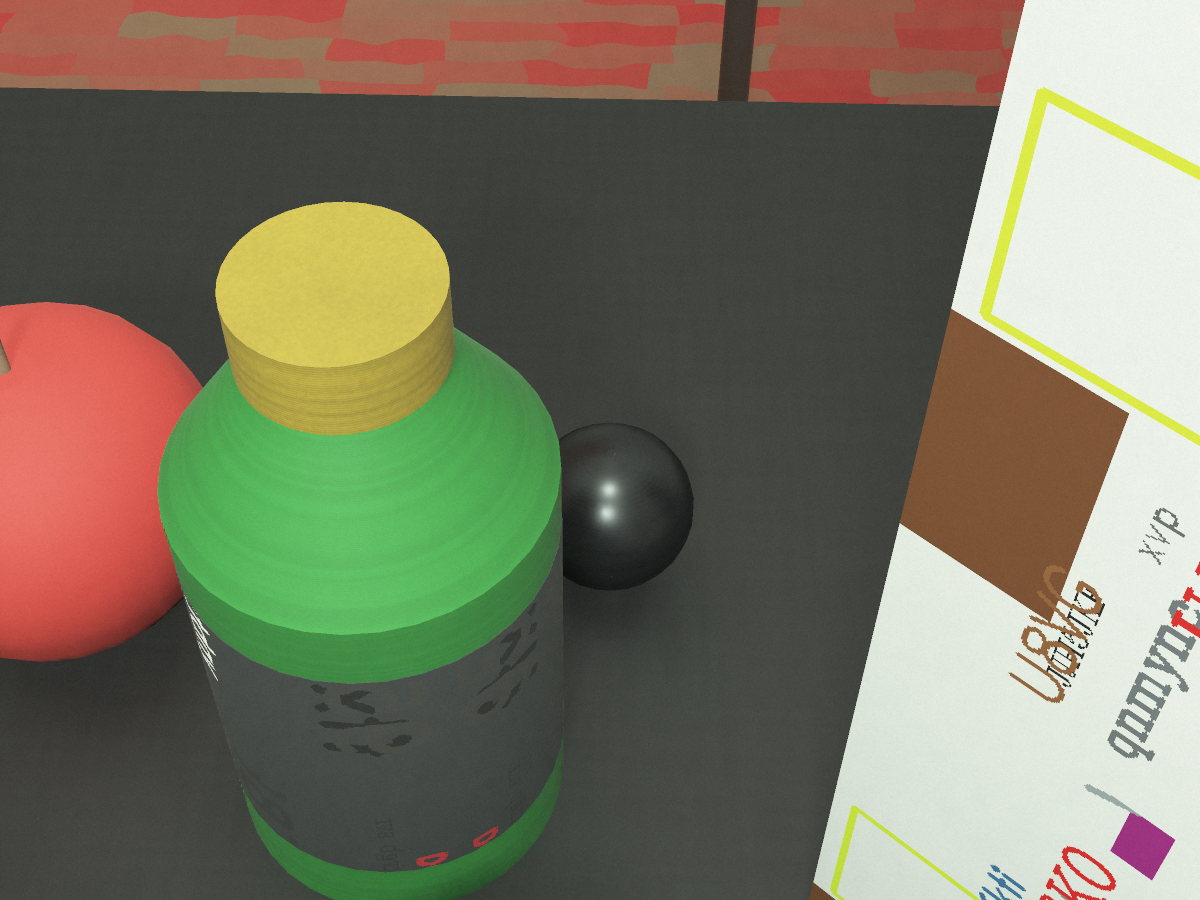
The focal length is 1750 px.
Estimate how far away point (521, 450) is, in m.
0.246
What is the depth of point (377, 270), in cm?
22.6
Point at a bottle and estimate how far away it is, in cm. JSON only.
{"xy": [372, 562], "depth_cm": 23.3}
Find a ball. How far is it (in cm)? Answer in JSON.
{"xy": [621, 506], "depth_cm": 32.3}
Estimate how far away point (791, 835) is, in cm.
31.3
